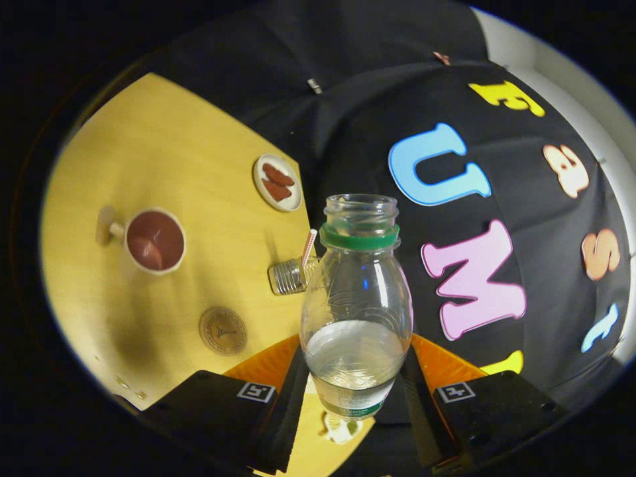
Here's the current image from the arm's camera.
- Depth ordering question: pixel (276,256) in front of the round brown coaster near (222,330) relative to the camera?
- no
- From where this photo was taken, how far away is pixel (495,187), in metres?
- ~0.480 metres
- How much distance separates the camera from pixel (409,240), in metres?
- ~0.589 metres
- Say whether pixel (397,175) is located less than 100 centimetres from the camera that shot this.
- yes
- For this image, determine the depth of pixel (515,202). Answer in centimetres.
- ~44.5 centimetres
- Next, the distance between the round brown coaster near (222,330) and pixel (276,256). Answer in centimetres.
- ~26.4 centimetres
